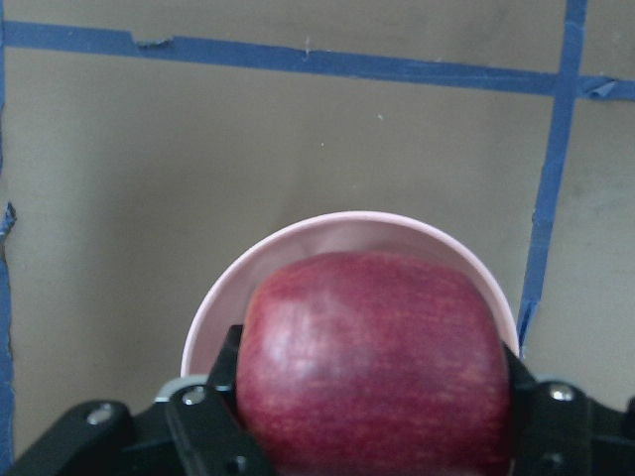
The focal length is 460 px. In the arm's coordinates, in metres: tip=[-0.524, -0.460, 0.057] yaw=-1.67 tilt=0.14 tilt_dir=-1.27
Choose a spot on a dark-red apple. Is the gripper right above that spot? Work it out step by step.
Dark-red apple: pixel (371, 374)
Spot straight below the gripper: (358, 348)
Gap right in the image ≈ -0.005 m (as if seen from straight overhead; perspective puts the point's pixel right of the landing spot)
Gap up in the image ≈ 0.015 m (as if seen from straight overhead; perspective puts the point's pixel below the landing spot)
Image right, in the arm's axes = (cos(yaw), sin(yaw)) = (cos(-1.67), sin(-1.67)) = (-0.099, -0.995)
Image up, in the arm's axes = (-sin(yaw), cos(yaw)) = (0.995, -0.099)
Move = gap right * image right + gap up * image up = -0.005 * (-0.099, -0.995) + 0.015 * (0.995, -0.099) = (0.015, 0.003) m
New position = tip + move = (-0.524, -0.460) + (0.015, 0.003) = (-0.509, -0.457) m
Distance to move = sqrt(0.015^2 + 0.003^2) = 0.015 m
Lined up (within 0.02 m)? 0.015 < 0.02, so yes
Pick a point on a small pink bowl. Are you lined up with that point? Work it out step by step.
Small pink bowl: pixel (344, 230)
Spot straight below the gripper: (358, 348)
Gap right in the image ≈ 0.000 m
Gap up in the image ≈ 0.037 m
Image right, in the arm's axes = (cos(yaw), sin(yaw)) = (cos(-1.67), sin(-1.67)) = (-0.099, -0.995)
Image up, in the arm's axes = (-sin(yaw), cos(yaw)) = (0.995, -0.099)
Move = gap right * image right + gap up * image up = 0.000 * (-0.099, -0.995) + 0.037 * (0.995, -0.099) = (0.037, -0.004) m
New position = tip + move = (-0.524, -0.460) + (0.037, -0.004) = (-0.487, -0.464) m
Distance to move = sqrt(0.037^2 + (-0.004)^2) = 0.037 m
Lined up (within 0.02 m)? 0.037 >= 0.02, so no
